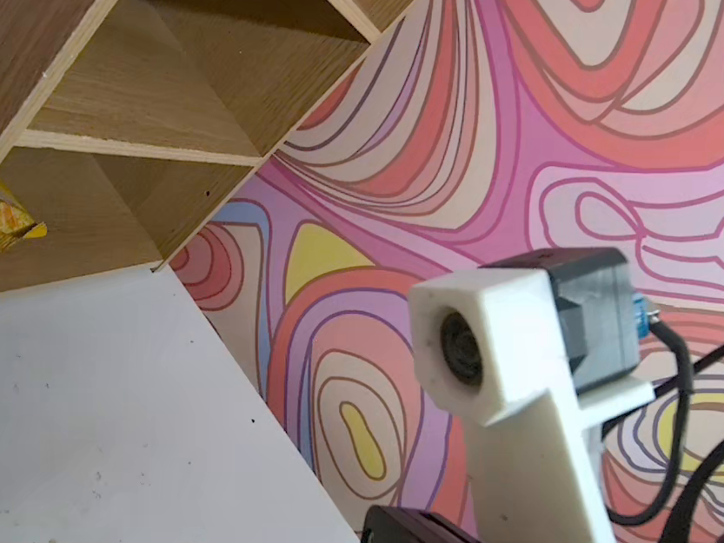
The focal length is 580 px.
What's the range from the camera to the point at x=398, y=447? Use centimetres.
67.6 cm

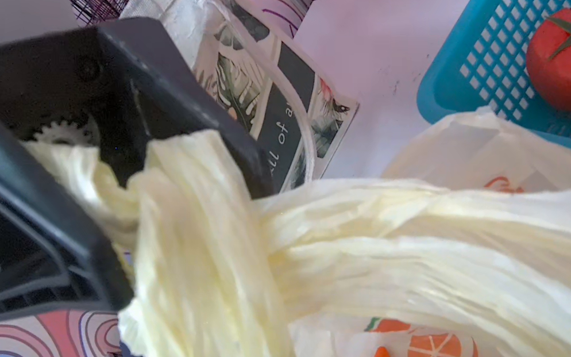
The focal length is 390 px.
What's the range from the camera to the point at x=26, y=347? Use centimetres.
61.7 cm

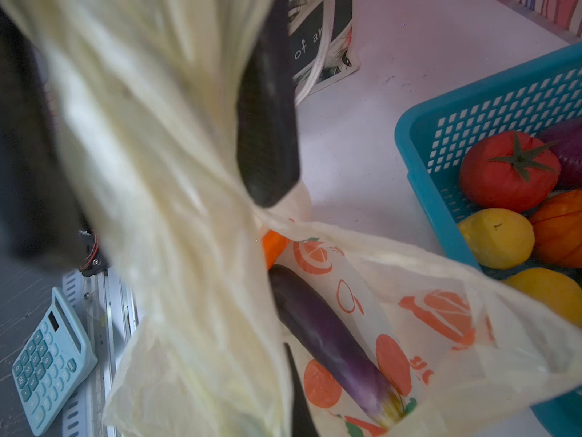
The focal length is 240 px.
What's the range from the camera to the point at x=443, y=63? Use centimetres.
39.0 cm

